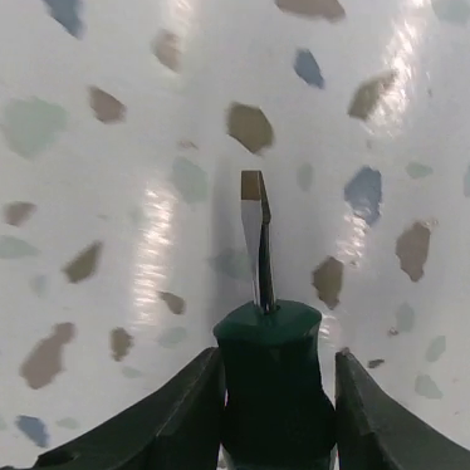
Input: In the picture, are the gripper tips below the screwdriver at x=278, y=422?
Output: Nope
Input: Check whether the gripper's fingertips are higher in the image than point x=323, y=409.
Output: Yep
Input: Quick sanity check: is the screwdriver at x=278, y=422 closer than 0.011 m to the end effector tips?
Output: Nope
